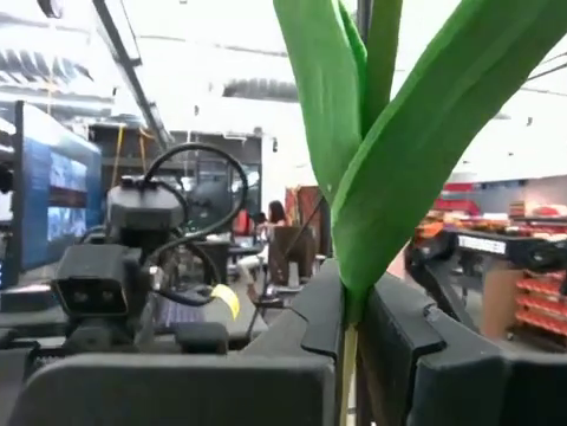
What's the z-distance of the point at (225, 134) from the camera? -> Maybe 5.24 m.
How much is the distance from the point at (21, 194) to the point at (238, 88)? -> ~3.73 m
Is the point at (351, 182) nearer to the point the photo was taken from than the point at (138, 91)? Write 1 for yes and 0 for no. -> 1
what is distance of the point at (238, 88) to the camera -> It's roughly 4.44 m from the lens.
Camera-wise, the point at (517, 55) or the point at (21, 194), which is closer? -> The point at (517, 55) is nearer the lens.
I want to know how far the point at (77, 231) is from the camera. -> 1.34 m from the camera.
Measure the straight-line distance from the point at (351, 182) to the point at (225, 134). -> Somewhere around 5.33 m.
